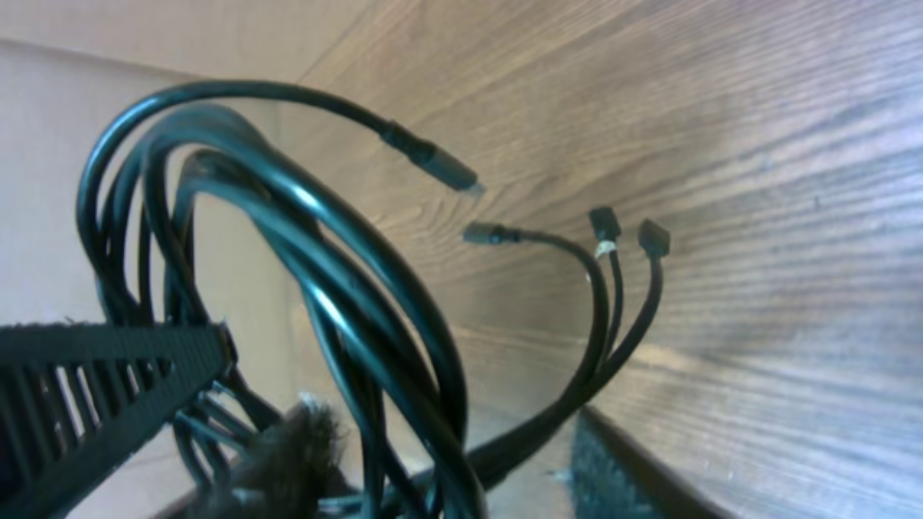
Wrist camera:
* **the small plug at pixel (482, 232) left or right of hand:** Right
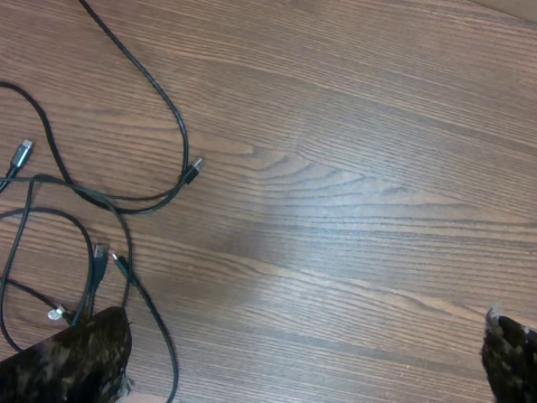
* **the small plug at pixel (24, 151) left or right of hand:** Left
